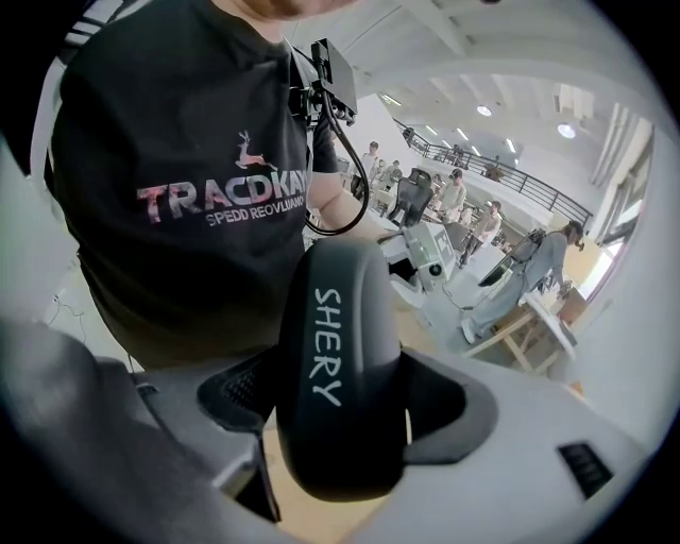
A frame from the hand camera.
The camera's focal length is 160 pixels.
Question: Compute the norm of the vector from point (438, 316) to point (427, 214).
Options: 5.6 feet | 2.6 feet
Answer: 5.6 feet

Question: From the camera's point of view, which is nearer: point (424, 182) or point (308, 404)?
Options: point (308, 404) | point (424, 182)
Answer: point (308, 404)

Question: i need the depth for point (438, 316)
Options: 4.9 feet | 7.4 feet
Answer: 4.9 feet

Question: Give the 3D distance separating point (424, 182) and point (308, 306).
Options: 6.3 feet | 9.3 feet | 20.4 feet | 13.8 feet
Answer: 6.3 feet

